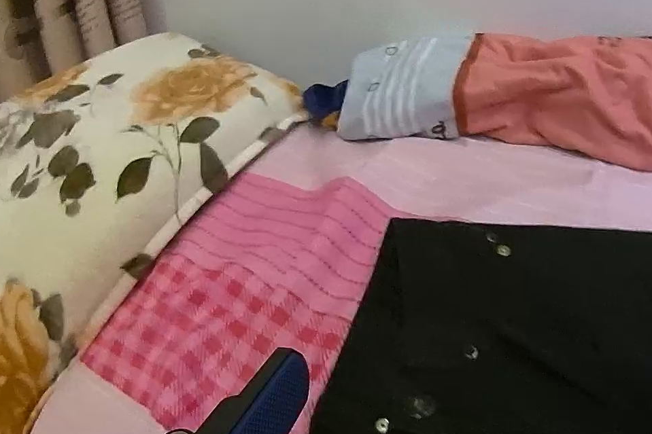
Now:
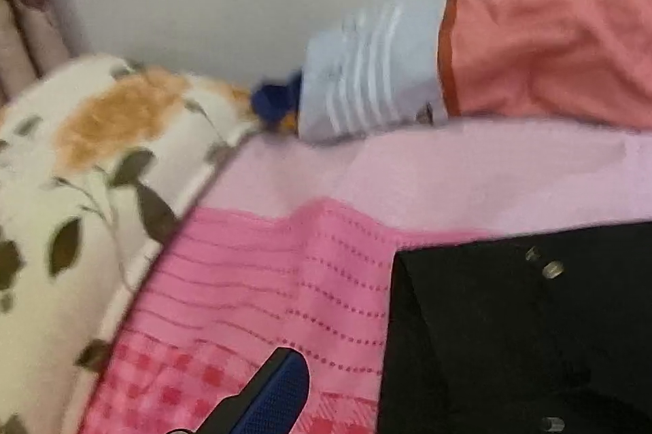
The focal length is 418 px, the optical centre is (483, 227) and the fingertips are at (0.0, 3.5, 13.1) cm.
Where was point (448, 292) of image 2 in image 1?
[422, 257]
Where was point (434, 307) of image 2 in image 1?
[409, 265]
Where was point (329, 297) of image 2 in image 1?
[335, 246]
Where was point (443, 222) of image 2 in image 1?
[433, 209]
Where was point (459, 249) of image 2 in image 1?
[438, 226]
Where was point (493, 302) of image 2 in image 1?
[452, 264]
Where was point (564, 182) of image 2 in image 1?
[535, 193]
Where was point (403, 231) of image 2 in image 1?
[401, 211]
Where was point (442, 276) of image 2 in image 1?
[419, 241]
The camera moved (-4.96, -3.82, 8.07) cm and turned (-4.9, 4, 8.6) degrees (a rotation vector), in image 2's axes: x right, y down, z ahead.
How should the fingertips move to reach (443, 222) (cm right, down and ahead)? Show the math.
In image 1: (433, 209)
Lens distortion: small
With the camera's turn undone = (433, 209) rotated by (4.9, -4, -8.6) degrees = (398, 183)
Shift in x = 398 - 443 = -45 px
Pixels from centre = 398 - 483 = -85 px
Depth = (focal length * move right - pixels from centre * move ahead) / shift = (418 * (-4.96) - (-85) * 8.07) / (-45) = (-2073.28 - (-685.95)) / (-45) = -1387.33 / (-45) = 30.8 cm
Right of the camera = (x - centre x) * depth / focal length = (443 - 483) * 30.8 / 418 = -2.9 cm
Down from the camera = (y - centre y) * depth / focal length = (222 - 227) * 30.8 / 418 = -0.4 cm
From the fingertips = (right, down, depth) - fingertips = (-2.9, -0.4, 30.8) - (0.0, 3.5, 13.1) = (-2.9, -3.9, 17.7) cm
Would closing now pinch that exact spot? no
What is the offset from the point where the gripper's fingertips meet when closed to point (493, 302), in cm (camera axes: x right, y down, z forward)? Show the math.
In image 1: (452, 264)
Lens distortion: small
With the camera's turn undone = (452, 264) rotated by (4.9, -4, -8.6) degrees = (426, 235)
Shift in x = 426 - 493 = -67 px
Pixels from centre = 426 - 483 = -57 px
Depth = (focal length * move right - pixels from centre * move ahead) / shift = (418 * (-4.96) - (-57) * 8.07) / (-67) = (-2073.28 - (-459.99)) / (-67) = -1613.29 / (-67) = 24.1 cm
Right of the camera = (x - centre x) * depth / focal length = (493 - 483) * 24.1 / 418 = 0.6 cm
Down from the camera = (y - centre y) * depth / focal length = (302 - 227) * 24.1 / 418 = 4.3 cm
From the fingertips = (right, down, depth) - fingertips = (0.6, 4.3, 24.1) - (0.0, 3.5, 13.1) = (0.6, 0.8, 11.0) cm
Would closing now pinch that exact spot? no
